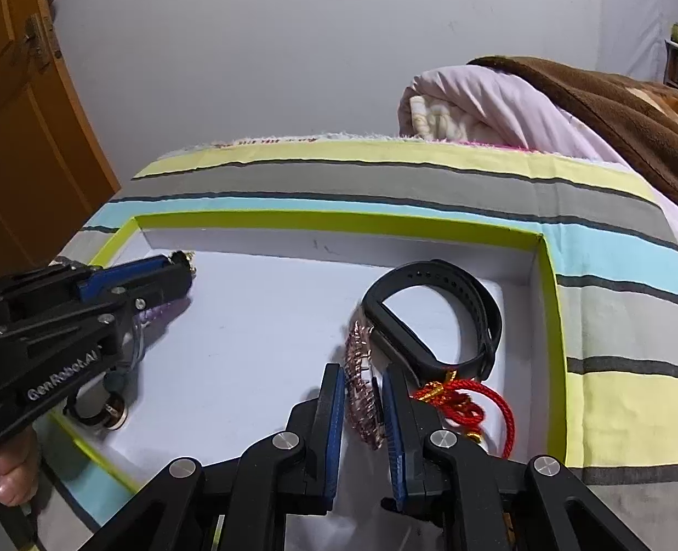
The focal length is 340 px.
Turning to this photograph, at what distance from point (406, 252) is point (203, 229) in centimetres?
13.6

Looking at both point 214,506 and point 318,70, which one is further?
point 318,70

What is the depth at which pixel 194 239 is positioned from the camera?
0.22m

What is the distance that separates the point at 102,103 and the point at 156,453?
1.37 m

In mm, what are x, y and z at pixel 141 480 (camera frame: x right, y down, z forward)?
(-96, 95, 118)

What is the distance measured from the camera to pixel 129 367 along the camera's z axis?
0.520 feet

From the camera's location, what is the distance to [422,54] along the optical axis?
39.84 inches

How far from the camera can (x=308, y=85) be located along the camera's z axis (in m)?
1.06

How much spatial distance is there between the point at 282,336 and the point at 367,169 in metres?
0.16

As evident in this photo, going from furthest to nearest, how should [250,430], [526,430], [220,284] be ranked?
[220,284] > [250,430] > [526,430]

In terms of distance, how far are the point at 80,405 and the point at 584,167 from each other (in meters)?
0.40

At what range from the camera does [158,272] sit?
0.516ft

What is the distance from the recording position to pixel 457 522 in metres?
0.05

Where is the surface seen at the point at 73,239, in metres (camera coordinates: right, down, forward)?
(-0.323, -0.048, 0.314)

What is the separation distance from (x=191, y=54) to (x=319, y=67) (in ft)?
1.50

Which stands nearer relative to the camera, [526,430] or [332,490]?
[332,490]

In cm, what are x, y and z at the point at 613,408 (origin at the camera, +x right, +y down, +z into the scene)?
(11.6, 5.5, 9.9)

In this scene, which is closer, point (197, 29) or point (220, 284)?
point (220, 284)

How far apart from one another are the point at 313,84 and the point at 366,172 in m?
1.01

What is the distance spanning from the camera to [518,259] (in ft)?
0.48

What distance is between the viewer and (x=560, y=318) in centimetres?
10.5

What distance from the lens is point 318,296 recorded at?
6.99 inches

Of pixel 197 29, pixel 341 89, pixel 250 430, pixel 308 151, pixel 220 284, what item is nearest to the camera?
pixel 250 430
